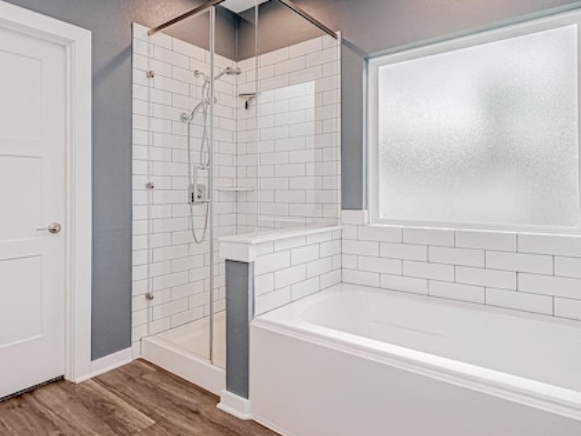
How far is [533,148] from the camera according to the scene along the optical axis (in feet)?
7.14

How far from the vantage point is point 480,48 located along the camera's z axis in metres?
2.30

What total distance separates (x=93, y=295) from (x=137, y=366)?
571 mm

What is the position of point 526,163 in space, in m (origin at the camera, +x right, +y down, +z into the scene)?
(1.34, -0.32, 2.21)

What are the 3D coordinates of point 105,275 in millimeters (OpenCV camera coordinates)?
(-1218, 369, 2550)

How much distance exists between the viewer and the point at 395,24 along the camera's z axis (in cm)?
248

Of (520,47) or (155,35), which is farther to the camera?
(155,35)

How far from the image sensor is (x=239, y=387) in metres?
2.15

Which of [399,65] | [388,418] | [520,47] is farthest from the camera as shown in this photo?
[399,65]

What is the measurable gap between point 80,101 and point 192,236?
3.63ft

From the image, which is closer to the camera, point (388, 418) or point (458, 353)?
point (388, 418)

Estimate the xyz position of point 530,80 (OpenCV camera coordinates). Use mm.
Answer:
(1353, -780, 2157)

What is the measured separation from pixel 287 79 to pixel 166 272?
1636mm

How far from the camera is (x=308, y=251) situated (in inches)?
98.1

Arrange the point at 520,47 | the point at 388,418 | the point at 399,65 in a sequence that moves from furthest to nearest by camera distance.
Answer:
the point at 399,65 → the point at 520,47 → the point at 388,418

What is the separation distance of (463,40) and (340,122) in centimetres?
92

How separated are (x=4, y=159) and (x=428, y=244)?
99.4 inches

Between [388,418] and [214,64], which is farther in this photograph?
[214,64]

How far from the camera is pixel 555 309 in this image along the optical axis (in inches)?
82.7

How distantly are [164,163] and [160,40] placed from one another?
88 cm

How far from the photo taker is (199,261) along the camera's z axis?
2.58m

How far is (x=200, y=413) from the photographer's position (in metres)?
2.12

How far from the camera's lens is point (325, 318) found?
8.03 ft
